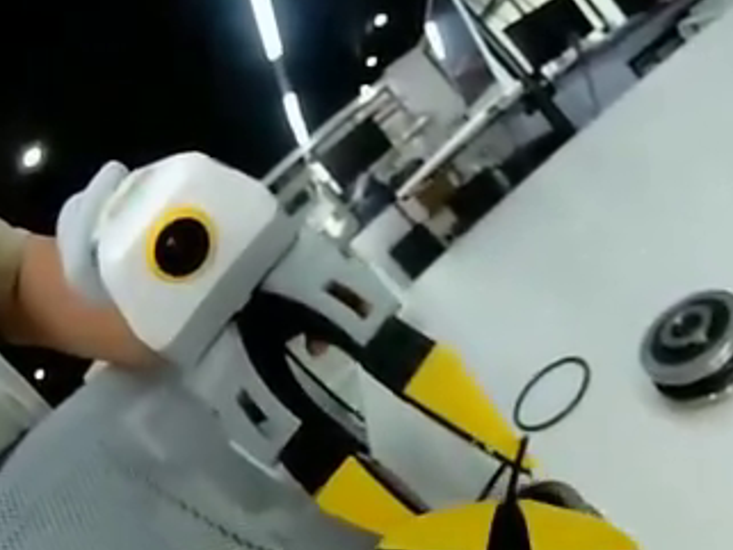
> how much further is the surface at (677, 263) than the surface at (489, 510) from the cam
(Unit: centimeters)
10.5 centimeters
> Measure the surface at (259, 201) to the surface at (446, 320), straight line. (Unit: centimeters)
25.3 centimeters
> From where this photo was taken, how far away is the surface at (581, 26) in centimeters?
227.2 centimeters
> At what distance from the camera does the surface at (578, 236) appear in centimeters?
33.0 centimeters
